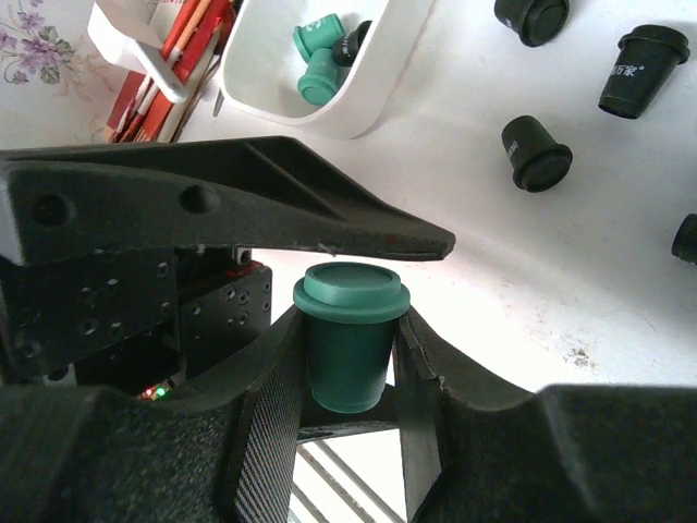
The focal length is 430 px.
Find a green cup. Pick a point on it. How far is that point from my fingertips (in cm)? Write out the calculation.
Where the fingertips would meet: pixel (335, 316), depth: about 14.9 cm
Green cup: pixel (318, 86), depth: about 37.2 cm
Ahead = object depth - fingertip depth = 37.2 - 14.9 = 22.3 cm
Right of the fingertips: about -2.3 cm
Down from the fingertips: about -17.3 cm
Total distance = sqrt(ahead^2 + right^2 + down^2) = sqrt(22.3^2 + (-2.3)^2 + (-17.3)^2) = 28.3 cm
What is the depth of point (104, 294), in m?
0.12
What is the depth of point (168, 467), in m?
0.05
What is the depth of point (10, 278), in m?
0.10
